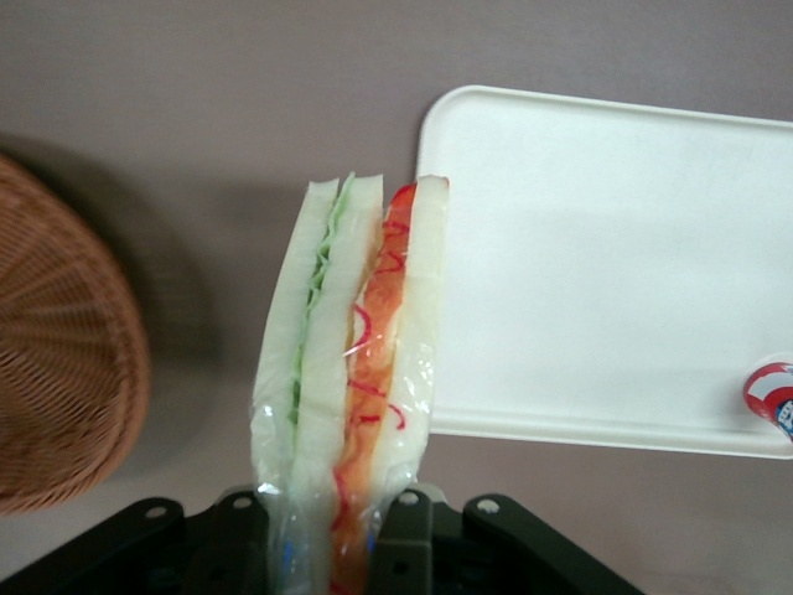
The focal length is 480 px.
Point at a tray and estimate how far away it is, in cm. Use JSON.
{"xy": [595, 262], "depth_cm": 36.0}
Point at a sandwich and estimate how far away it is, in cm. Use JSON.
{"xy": [353, 360], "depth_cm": 12.9}
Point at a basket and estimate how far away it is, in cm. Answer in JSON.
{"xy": [57, 360], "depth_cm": 37.4}
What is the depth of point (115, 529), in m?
0.100
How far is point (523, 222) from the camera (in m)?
0.350
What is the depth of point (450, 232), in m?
0.352
